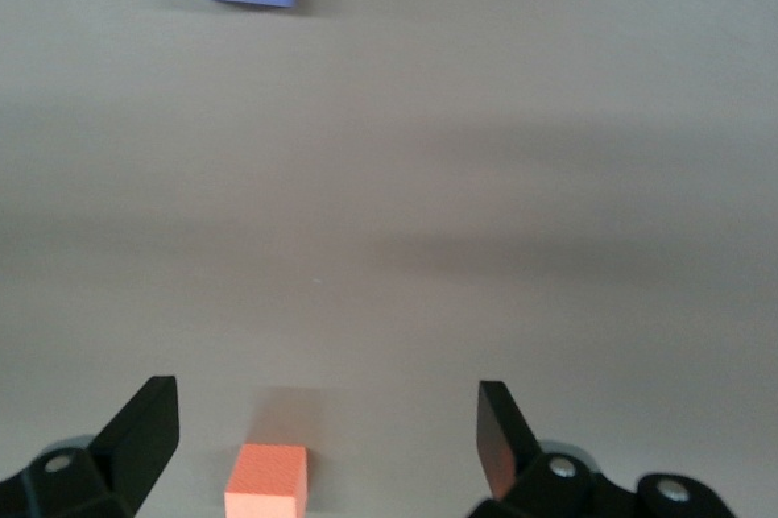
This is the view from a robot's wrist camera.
Query: Which way, left or right, should a helper shove the orange block at pixel (267, 484), as seen by the camera, so the gap between it and the gripper shrinks?
[A] left
[B] right
Result: B
Query: Tapping the orange block at pixel (267, 484) on its right edge sends it which way, toward the centre or away from the centre of the image?
[A] toward the centre
[B] away from the centre
Result: B
